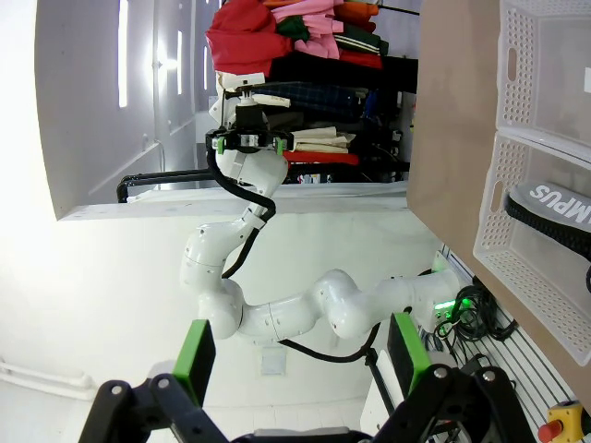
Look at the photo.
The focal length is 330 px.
1. In this picture, how far from the camera is the pouch at (554,204), in centimeters?
Approx. 35 cm
2. The point at (15,299) — depth, in centimeters?
Approx. 190 cm
3. For this image, is the camera closer to the point at (108,340) or not, when compared with the point at (554,309)? (Y/N)
N
4. Estimate how far from the lens the point at (30,320) is. Use centimeters.
Approx. 199 cm
5. What's the depth to the point at (150,293), in centimeters?
Approx. 197 cm
6. how about the point at (218,206), is it farther than 300 cm from the camera
(Y/N)
N
7. How far back from the lens is the point at (200,192), in centimeters?
Approx. 221 cm
